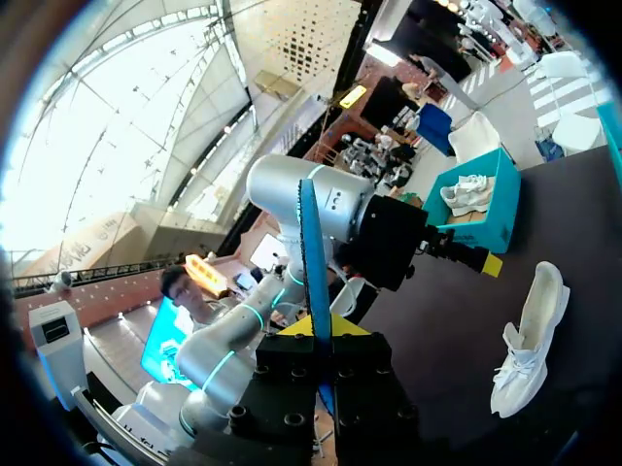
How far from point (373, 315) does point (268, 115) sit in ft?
22.176

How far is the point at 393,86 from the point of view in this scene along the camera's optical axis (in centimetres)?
451.9

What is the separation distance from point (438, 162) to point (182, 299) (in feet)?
12.819

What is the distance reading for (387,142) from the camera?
13.937 ft

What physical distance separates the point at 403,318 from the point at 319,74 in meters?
6.726

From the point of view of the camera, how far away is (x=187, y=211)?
17.170 ft

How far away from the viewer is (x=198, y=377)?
0.274 meters

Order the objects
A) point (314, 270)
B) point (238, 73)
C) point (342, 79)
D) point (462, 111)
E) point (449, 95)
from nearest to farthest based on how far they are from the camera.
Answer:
point (314, 270)
point (462, 111)
point (238, 73)
point (449, 95)
point (342, 79)

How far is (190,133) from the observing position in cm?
383.2

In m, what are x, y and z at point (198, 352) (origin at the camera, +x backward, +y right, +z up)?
(-0.305, -0.251, -0.228)

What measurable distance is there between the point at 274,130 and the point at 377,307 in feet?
21.734

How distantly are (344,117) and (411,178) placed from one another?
151.12 inches

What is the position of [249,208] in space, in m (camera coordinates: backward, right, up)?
(-7.200, -2.793, 1.141)

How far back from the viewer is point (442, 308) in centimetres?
52.8

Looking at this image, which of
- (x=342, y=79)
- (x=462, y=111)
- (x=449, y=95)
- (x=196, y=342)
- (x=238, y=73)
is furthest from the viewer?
(x=342, y=79)

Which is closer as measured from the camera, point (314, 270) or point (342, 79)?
point (314, 270)

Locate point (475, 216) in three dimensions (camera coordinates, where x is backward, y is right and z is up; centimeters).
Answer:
(-59.1, 54.7, 8.3)

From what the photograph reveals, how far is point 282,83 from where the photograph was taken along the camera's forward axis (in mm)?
4953

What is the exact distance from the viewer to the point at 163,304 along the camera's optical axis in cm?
112.3

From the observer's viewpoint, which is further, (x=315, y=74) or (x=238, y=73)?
(x=315, y=74)

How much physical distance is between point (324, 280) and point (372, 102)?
664.0cm

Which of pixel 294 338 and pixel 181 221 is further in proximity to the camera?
pixel 181 221

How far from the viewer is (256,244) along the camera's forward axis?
23.691 feet
